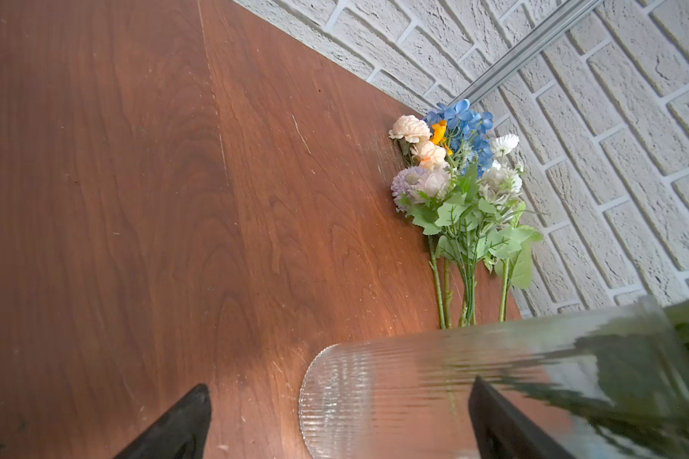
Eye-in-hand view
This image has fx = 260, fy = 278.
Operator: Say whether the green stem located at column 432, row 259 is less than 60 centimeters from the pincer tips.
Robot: Yes
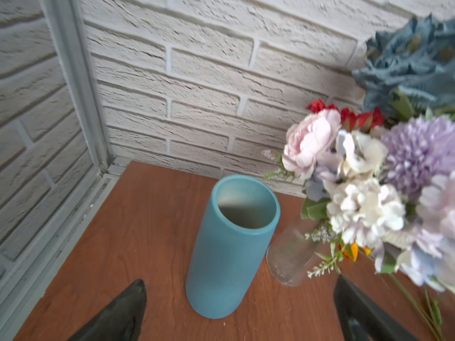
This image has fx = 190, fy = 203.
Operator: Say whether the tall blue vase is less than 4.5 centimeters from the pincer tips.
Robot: No
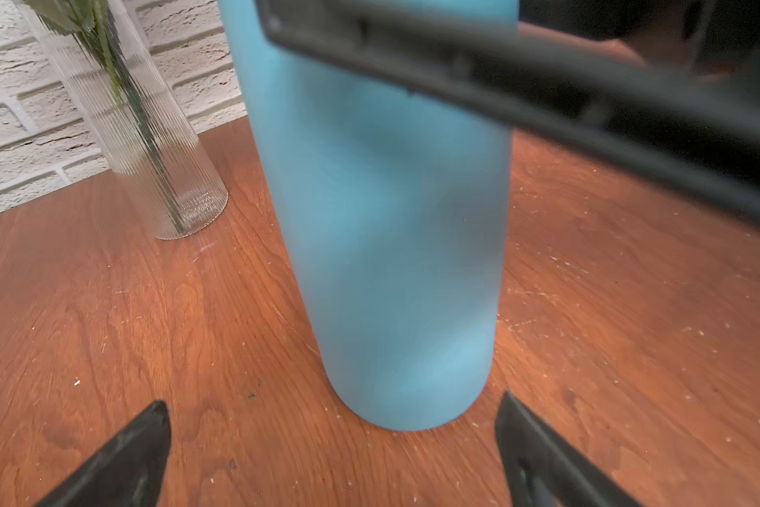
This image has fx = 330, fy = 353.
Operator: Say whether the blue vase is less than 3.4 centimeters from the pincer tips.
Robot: No
